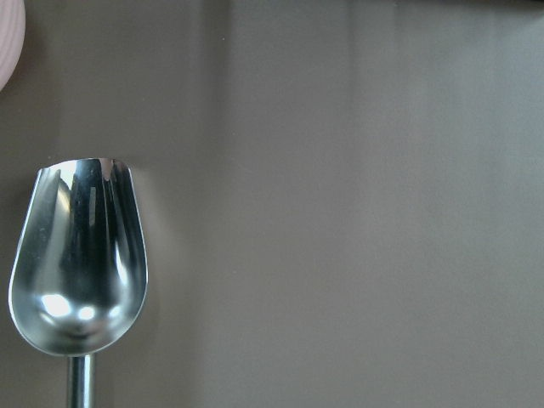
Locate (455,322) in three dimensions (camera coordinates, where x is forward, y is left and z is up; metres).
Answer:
(0.328, -0.152, -0.100)

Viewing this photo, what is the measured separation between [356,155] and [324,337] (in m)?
0.154

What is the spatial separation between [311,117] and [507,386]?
0.917ft

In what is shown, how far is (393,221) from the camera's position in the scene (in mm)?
328

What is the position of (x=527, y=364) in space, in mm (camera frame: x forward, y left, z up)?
(330, -215, -136)

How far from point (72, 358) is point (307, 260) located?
186 millimetres

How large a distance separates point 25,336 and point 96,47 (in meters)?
0.227

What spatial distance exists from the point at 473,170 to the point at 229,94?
215 millimetres

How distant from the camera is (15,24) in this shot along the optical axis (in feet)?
0.846

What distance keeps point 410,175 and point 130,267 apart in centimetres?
23.5

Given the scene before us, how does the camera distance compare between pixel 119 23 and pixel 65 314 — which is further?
pixel 119 23

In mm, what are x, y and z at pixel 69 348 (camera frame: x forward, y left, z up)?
(270, 141, -101)

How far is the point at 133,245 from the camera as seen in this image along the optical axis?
11.58 inches

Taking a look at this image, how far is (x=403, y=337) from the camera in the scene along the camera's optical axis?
0.326 meters

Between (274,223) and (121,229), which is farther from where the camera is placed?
(274,223)

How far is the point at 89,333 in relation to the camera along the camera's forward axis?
27.9 centimetres

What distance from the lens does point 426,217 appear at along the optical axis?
0.329 metres

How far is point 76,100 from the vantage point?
320mm

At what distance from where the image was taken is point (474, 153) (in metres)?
0.333

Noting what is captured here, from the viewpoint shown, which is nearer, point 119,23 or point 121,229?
point 121,229

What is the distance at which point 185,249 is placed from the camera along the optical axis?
320 mm
